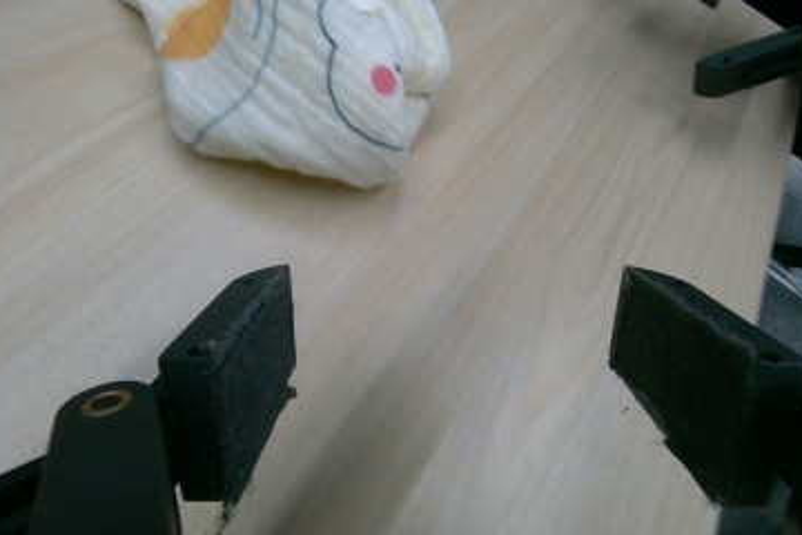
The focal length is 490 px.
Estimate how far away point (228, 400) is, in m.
0.070
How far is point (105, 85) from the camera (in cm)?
15.9
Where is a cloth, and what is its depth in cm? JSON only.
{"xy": [301, 79], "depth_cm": 13.9}
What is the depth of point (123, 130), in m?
0.154
